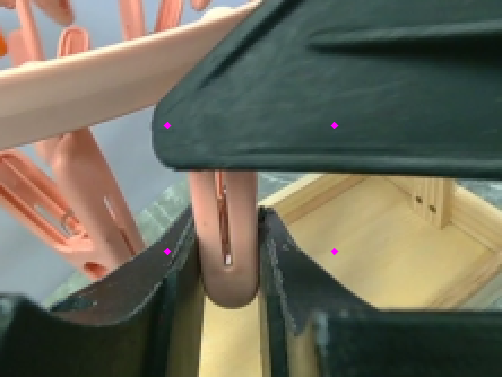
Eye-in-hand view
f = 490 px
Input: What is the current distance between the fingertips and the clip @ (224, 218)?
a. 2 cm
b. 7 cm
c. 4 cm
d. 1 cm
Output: c
